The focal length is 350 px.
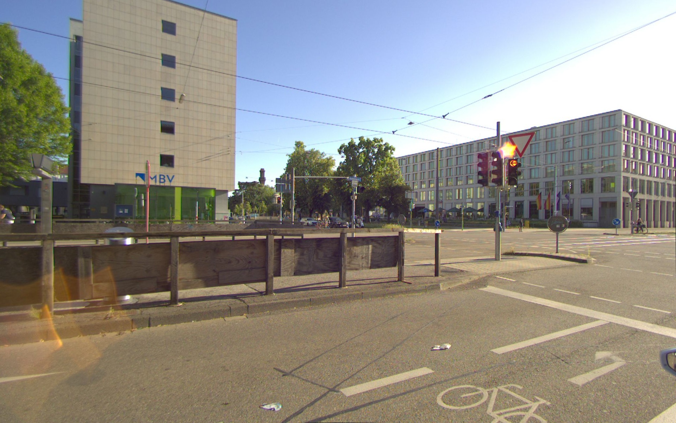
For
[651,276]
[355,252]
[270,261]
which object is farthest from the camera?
[651,276]

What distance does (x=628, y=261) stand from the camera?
446 inches

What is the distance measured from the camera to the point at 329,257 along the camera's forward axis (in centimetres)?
642

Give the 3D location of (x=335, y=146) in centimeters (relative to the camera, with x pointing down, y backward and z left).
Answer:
(-1258, -6752, 98)

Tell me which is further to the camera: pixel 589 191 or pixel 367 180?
pixel 589 191

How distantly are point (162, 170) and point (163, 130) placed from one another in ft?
12.9

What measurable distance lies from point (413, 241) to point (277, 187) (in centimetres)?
1915

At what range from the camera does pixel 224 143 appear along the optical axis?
127ft

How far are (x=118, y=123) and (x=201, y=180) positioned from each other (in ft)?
29.6

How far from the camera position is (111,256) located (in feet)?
15.4

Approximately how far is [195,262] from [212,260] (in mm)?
247

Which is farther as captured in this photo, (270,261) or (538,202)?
(538,202)

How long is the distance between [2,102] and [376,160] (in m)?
53.1

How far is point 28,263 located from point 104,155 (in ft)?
114

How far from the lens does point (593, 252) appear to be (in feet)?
44.7

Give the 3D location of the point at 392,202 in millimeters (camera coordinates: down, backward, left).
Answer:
(-1938, -60135, -8924)

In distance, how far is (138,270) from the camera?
485 cm

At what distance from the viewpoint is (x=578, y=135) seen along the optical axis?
250 ft

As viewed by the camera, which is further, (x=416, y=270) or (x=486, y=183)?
(x=486, y=183)

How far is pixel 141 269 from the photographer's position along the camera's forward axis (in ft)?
16.0

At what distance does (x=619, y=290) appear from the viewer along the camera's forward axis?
7.15 meters

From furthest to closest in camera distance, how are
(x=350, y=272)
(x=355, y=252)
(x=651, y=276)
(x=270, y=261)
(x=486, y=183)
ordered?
(x=486, y=183) → (x=651, y=276) → (x=350, y=272) → (x=355, y=252) → (x=270, y=261)

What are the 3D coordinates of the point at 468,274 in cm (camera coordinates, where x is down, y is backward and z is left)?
(138, -820, -304)
